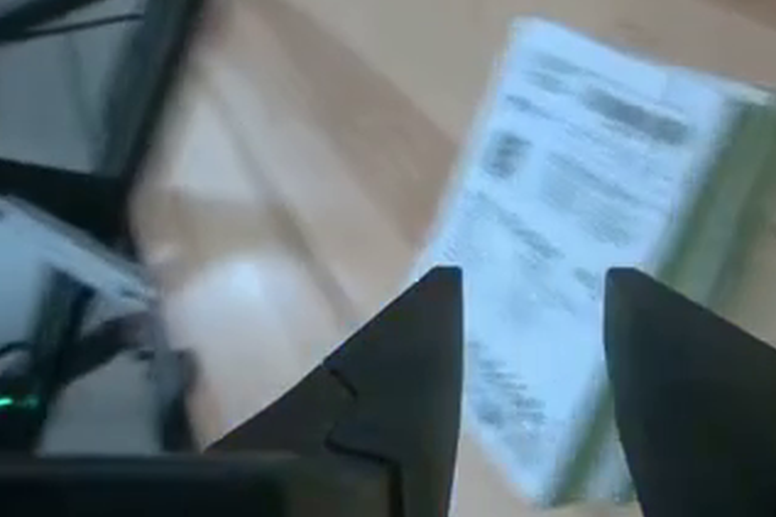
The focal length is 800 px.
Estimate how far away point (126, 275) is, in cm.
56.0
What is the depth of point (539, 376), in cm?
21.1
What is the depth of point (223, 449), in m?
0.06
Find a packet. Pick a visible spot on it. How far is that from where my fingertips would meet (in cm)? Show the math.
Where the fingertips would meet: pixel (539, 295), depth ≈ 10.9 cm
Packet: pixel (618, 238), depth ≈ 19.9 cm
Forward = object depth − fingertip depth = 19.9 − 10.9 = 9.0 cm
Right of the fingertips ≈ 2.9 cm
Down from the fingertips ≈ 0.1 cm
Straight-line distance = √(forward² + right² + down²) = √(9.0² + 2.9² + 0.1²) = 9.5 cm
